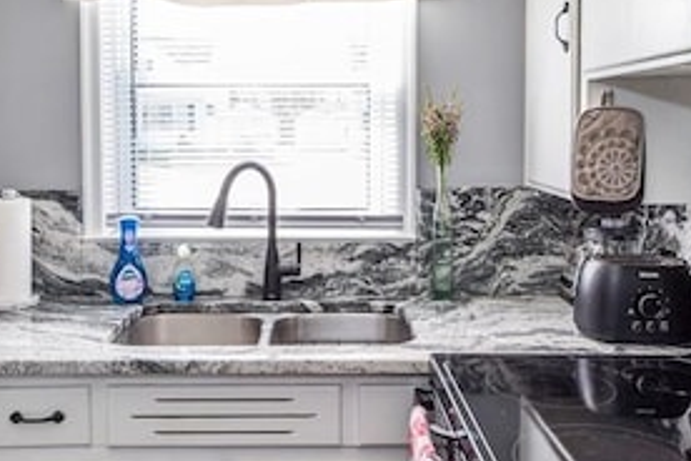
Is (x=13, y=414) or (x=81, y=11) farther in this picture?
(x=81, y=11)

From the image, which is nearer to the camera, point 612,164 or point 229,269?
point 612,164

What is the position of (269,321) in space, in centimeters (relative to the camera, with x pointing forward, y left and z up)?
(241, 21, -24)

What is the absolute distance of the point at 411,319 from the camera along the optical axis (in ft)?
7.65

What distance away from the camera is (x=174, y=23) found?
254 cm

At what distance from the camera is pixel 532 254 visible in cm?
257

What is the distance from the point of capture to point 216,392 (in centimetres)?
197

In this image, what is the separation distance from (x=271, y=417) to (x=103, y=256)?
884 mm

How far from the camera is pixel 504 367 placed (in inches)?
73.2

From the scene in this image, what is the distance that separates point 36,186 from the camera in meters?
2.58

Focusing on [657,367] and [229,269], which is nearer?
[657,367]

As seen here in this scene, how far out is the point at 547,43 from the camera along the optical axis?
2229 millimetres

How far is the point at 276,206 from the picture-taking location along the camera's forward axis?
2.53 metres

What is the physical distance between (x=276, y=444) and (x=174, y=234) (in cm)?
83

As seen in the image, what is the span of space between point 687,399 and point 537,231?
0.97 m

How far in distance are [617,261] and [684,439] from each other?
1.92 ft

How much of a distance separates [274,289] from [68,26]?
0.98m

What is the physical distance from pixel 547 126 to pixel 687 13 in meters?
0.87

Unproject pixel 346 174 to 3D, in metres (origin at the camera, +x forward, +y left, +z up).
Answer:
(2.60, 0.00, 0.17)

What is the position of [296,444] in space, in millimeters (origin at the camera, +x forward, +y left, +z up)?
(1999, 111, -472)

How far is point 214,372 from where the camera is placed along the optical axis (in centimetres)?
193
